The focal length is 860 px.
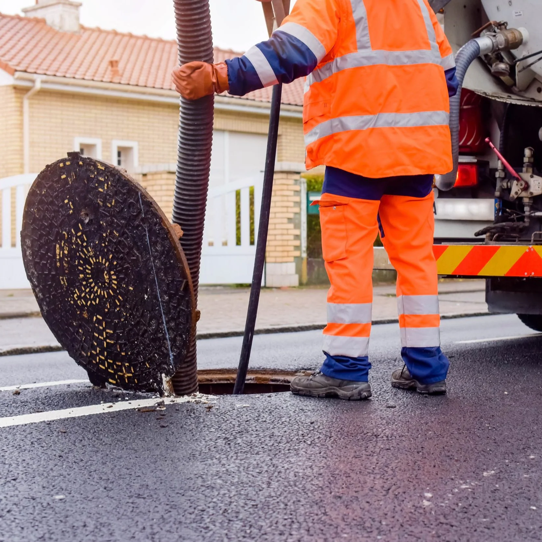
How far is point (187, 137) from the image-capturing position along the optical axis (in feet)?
11.6

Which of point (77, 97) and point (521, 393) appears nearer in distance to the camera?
point (521, 393)

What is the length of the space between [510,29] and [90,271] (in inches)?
118

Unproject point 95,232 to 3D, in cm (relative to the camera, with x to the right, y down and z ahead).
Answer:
(-69, -15, 340)

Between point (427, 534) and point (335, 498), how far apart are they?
12.5 inches

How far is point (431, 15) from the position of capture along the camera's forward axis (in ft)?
12.4

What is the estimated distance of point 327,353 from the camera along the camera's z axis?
364cm

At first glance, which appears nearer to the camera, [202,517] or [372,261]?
[202,517]

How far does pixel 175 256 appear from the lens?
10.5ft

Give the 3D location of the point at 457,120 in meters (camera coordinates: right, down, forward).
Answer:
(1.07, -0.86, 4.93)

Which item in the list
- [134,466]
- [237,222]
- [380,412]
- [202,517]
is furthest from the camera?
[237,222]

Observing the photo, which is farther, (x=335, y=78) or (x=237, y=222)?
(x=237, y=222)

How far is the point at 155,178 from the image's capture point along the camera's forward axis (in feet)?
42.0

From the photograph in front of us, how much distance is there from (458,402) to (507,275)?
132 centimetres

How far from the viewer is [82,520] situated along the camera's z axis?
2.18 meters

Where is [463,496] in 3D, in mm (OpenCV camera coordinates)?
(529, 622, 2379)

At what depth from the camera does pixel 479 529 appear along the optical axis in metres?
2.14

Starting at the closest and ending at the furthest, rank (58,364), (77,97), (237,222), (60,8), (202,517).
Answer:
(202,517), (58,364), (237,222), (77,97), (60,8)

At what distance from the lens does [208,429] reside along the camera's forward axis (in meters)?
3.09

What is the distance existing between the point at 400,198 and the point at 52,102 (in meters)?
14.1

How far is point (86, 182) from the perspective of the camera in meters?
3.38

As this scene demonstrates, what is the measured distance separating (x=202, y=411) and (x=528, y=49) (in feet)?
10.0

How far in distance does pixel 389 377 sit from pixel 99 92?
13.7m
